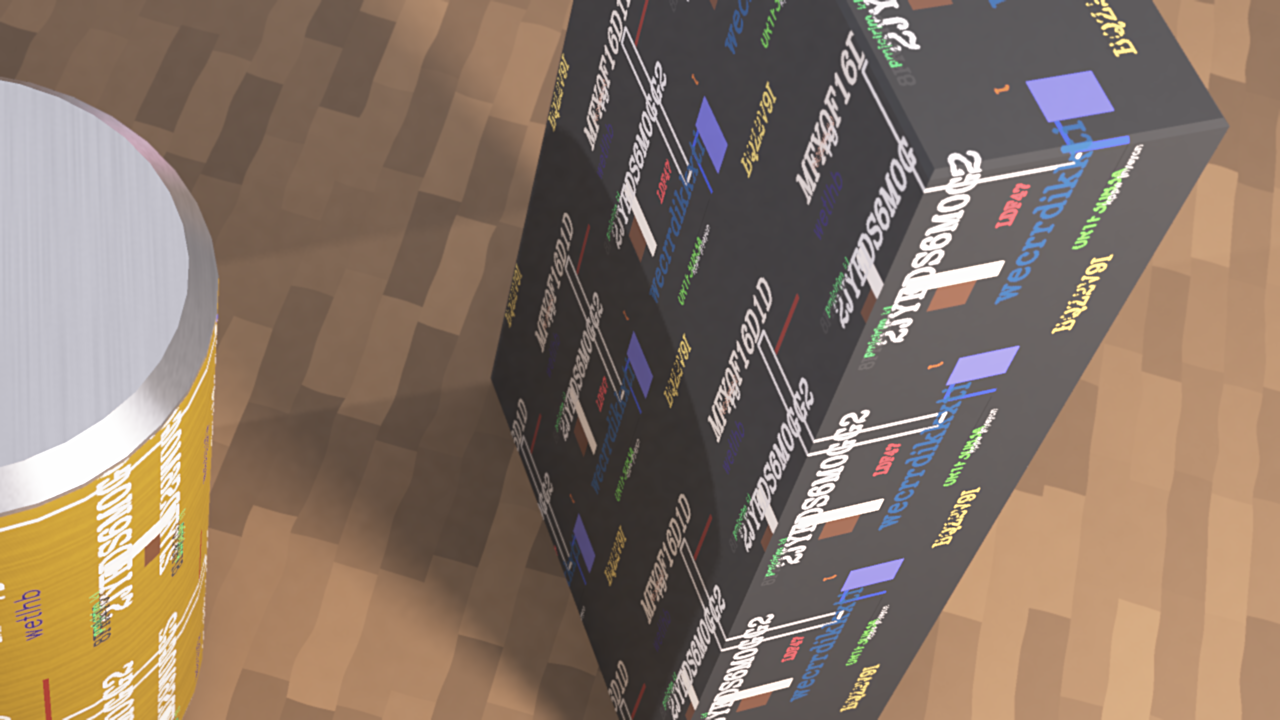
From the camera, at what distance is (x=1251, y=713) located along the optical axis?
0.42 m

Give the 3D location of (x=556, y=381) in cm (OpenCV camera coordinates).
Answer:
(-1.5, 0.4, 39.7)

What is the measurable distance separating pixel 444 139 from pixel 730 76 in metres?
0.18

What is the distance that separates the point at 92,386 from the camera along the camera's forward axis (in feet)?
0.96

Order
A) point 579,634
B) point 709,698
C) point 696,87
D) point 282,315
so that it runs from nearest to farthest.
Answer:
point 696,87
point 709,698
point 579,634
point 282,315

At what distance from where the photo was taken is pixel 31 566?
11.69 inches

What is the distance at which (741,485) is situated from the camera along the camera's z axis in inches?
12.74

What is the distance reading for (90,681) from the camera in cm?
33.2

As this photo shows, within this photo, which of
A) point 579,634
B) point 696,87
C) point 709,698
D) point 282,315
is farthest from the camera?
point 282,315

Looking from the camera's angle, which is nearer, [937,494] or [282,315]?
[937,494]

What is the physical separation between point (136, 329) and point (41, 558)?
0.03m

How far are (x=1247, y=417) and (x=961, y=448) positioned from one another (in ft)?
0.56

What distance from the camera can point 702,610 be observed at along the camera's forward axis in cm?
34.9

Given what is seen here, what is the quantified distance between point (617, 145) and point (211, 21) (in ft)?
0.53

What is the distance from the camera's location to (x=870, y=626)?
357 millimetres

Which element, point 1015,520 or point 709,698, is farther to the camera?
point 1015,520

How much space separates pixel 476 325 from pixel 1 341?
0.521 feet

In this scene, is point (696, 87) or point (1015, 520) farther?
point (1015, 520)

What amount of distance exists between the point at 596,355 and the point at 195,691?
0.299 feet

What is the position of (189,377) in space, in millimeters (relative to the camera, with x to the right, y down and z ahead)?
(-59, 2, 299)

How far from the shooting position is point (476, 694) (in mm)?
398

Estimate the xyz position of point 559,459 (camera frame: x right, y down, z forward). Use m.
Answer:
(-0.014, 0.018, 0.404)

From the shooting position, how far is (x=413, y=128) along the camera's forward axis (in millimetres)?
469
